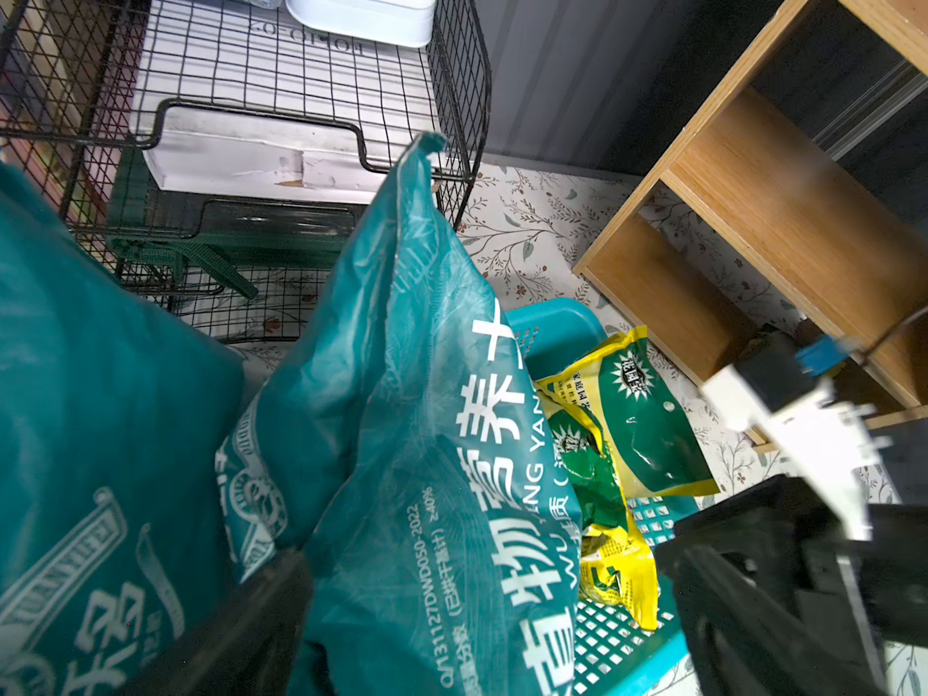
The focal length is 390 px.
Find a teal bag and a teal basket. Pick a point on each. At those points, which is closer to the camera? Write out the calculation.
Teal bag: pixel (416, 581), depth ≈ 12.9 cm
Teal basket: pixel (625, 656), depth ≈ 26.8 cm
Depths: 12.9 < 26.8
Closer to the camera: teal bag
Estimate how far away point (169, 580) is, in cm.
9.9
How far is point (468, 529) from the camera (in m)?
0.141
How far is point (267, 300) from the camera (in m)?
0.377
